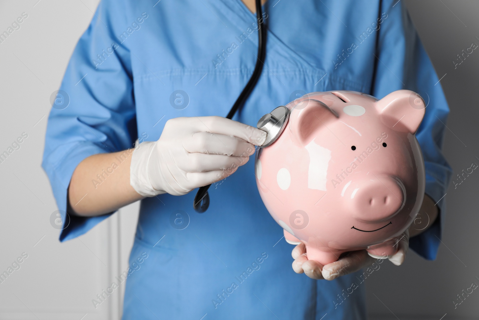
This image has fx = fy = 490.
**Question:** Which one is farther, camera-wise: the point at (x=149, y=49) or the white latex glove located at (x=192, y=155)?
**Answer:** point at (x=149, y=49)

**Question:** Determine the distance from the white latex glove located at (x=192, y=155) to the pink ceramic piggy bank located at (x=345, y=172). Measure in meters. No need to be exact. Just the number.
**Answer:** 0.17

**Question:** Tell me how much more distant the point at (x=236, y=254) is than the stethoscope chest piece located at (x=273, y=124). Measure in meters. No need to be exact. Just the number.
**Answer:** 0.14

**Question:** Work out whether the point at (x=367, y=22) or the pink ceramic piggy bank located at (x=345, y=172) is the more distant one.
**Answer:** point at (x=367, y=22)

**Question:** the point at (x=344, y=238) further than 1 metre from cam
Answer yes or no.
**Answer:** no

